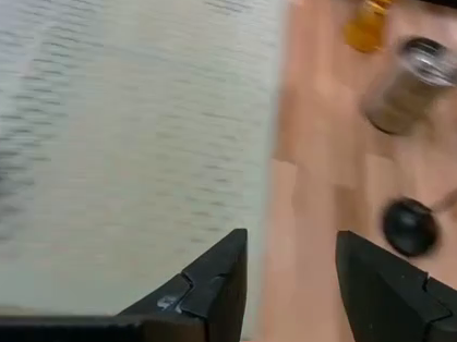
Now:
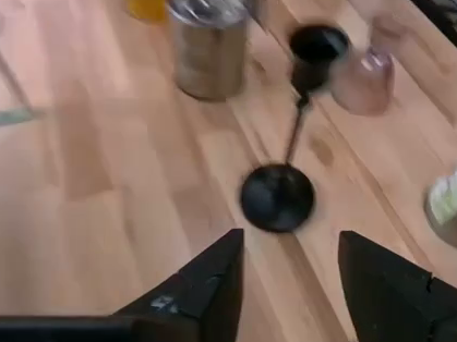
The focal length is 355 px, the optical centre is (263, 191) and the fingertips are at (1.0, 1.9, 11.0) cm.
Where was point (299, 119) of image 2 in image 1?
out of view
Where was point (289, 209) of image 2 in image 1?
[417, 241]
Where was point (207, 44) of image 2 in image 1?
[410, 90]
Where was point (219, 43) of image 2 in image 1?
[419, 94]
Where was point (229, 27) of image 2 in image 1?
[432, 86]
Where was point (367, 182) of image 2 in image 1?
out of view
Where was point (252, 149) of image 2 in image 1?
[403, 183]
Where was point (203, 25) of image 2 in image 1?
[418, 77]
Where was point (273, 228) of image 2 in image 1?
[400, 248]
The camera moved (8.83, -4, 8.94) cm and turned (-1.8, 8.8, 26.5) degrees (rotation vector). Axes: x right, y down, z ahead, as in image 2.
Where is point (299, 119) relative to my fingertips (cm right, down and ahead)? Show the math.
Same point in image 1: out of view, so can't triangulate
Depth by eye ~ 24.9 cm
Right of the camera = (x - centre x) * depth / focal length = (299 - 263) * 24.9 / 355 = 2.5 cm
Down from the camera = (y - centre y) * depth / focal length = (119 - 191) * 24.9 / 355 = -5.1 cm
Offset = (right, down, depth) - fingertips = (2.5, -5.1, 24.9) - (1.0, 1.9, 11.0) = (1.5, -7.0, 13.9) cm
Between the fingers? no
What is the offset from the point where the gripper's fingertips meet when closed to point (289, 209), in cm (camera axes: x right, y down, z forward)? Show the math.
Same point in image 1: (417, 241)
Lens distortion: small
Corrected for the turn = (417, 241) rotated by (1.8, -8.8, -26.5) degrees = (361, 170)
Shift in x = 361 - 289 = 72 px
Pixels from centre = 361 - 263 = 98 px
Depth = (focal length * move right - pixels from centre * move ahead) / shift = (355 * 8.83 - 98 * 8.94) / 72 = (3134.65 - 876.12) / 72 = 2258.53 / 72 = 31.4 cm
Right of the camera = (x - centre x) * depth / focal length = (289 - 263) * 31.4 / 355 = 2.3 cm
Down from the camera = (y - centre y) * depth / focal length = (209 - 191) * 31.4 / 355 = 1.6 cm
Offset = (right, down, depth) - fingertips = (2.3, 1.6, 31.4) - (1.0, 1.9, 11.0) = (1.3, -0.3, 20.4) cm
Between the fingers? no
